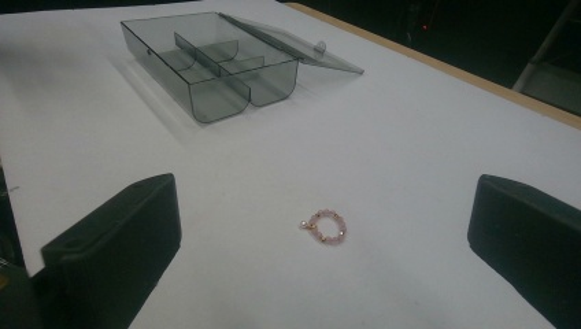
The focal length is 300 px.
> I want to know how far pixel <17, 39> is from the camera. (Unit: cm) Tell me briefly.
Estimated at 38.7 cm.
> How much distance lies between the white worktop at pixel <425, 137> and pixel <137, 39>, point to point in cm? Tell me briefly.
Estimated: 32.1 cm.
> Let me check the distance from pixel <352, 74> to pixel <340, 122>. (Unit: cm) Tell me briefly.
Straight line: 12.9 cm.
> pixel <137, 39> vs pixel <352, 74>, which is further away
Tell me briefly.
Looks like pixel <352, 74>.
